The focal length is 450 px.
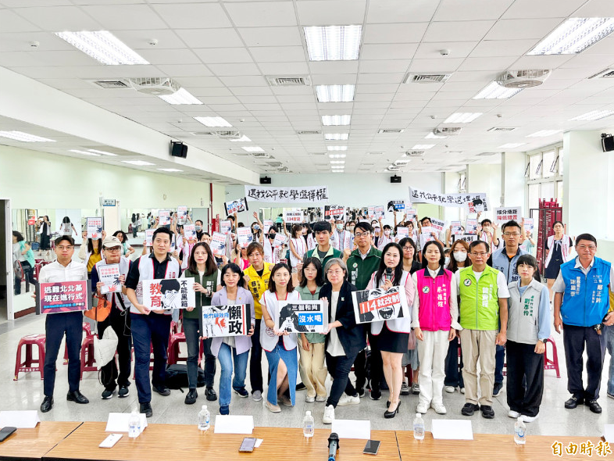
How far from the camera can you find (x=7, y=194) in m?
8.47

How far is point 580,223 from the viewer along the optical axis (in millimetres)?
10284

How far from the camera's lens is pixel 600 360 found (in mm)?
3987

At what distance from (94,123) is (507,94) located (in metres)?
6.79

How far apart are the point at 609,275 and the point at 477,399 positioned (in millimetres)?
1600

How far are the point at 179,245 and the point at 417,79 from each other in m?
5.39

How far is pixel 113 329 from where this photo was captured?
4.58m

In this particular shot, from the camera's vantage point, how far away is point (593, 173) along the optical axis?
10173mm

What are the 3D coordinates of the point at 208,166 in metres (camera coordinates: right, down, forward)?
(-3.12, -2.02, 14.44)

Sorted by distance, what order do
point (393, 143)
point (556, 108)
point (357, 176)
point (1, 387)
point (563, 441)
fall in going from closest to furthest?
point (563, 441), point (1, 387), point (556, 108), point (393, 143), point (357, 176)

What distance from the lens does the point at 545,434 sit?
3700mm

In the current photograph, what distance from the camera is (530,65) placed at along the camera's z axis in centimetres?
571

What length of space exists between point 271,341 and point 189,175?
41.4 ft

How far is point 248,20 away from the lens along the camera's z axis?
420cm

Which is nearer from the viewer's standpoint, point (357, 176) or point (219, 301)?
point (219, 301)

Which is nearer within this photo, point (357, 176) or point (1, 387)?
point (1, 387)

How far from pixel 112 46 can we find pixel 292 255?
12.3 ft

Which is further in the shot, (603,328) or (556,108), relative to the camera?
(556,108)

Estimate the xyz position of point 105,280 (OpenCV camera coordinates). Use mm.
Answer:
(-1986, 490, 4487)

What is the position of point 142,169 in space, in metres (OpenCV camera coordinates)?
(-4.86, -1.81, 13.44)

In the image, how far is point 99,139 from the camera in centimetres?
788

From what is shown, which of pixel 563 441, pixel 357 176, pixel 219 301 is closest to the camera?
pixel 563 441

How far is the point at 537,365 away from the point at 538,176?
12326 millimetres
